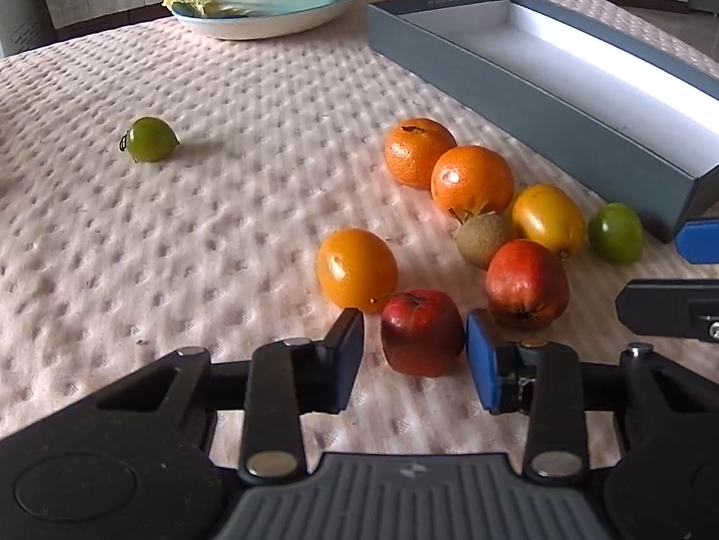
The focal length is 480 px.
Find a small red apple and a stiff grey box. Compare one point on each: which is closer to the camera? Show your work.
Small red apple: at (421, 334), depth ≈ 15.4 cm
Stiff grey box: at (643, 165), depth ≈ 22.1 cm
Depths: 15.4 < 22.1
Closer to the camera: small red apple
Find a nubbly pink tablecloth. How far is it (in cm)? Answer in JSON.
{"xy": [95, 269], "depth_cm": 19.3}
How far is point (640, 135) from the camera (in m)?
0.313
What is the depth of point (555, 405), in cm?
7.7
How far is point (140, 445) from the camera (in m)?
0.056
